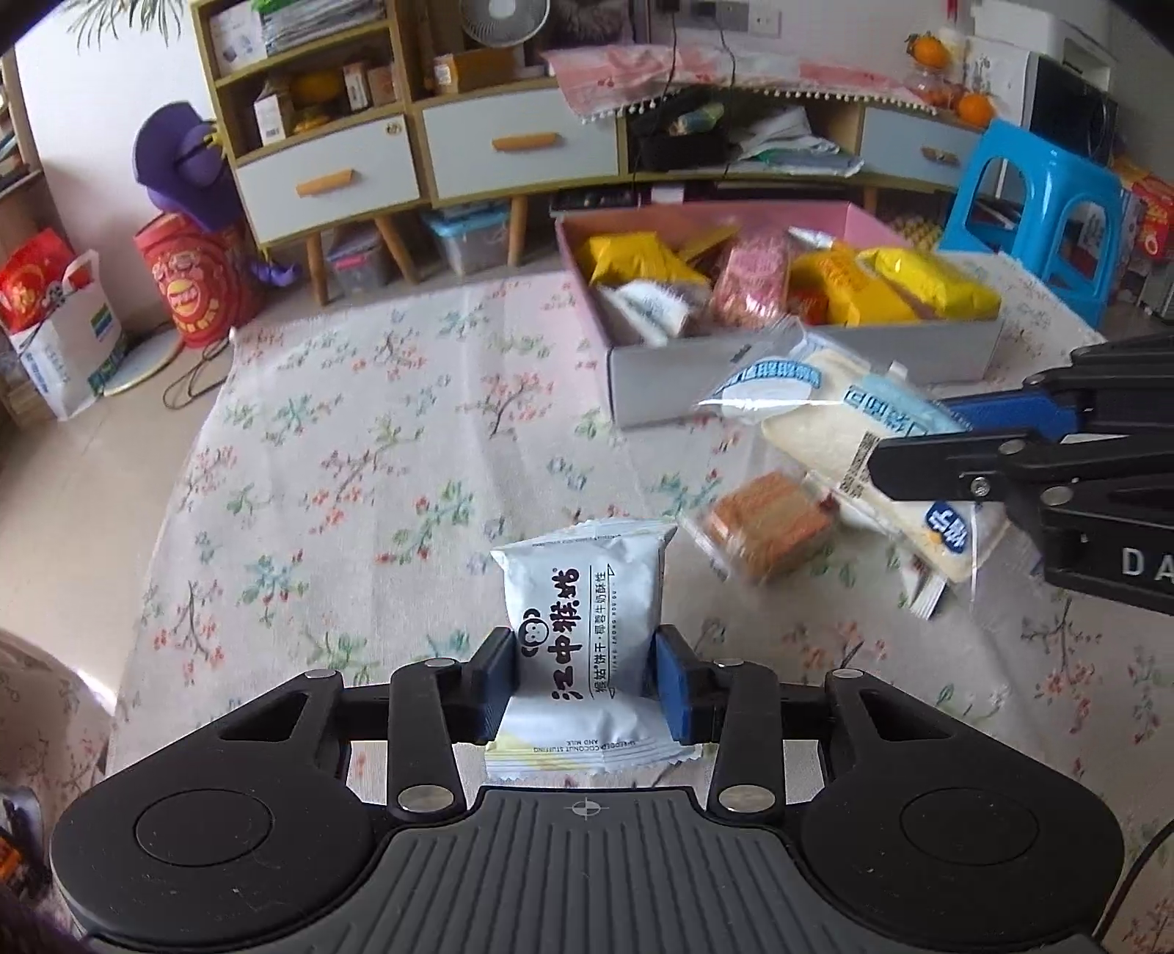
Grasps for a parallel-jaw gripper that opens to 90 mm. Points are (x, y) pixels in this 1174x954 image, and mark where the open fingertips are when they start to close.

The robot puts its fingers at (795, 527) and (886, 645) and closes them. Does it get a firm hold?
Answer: No

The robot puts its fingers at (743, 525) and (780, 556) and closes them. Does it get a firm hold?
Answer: No

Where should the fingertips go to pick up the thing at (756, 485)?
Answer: [[673, 501], [854, 588]]

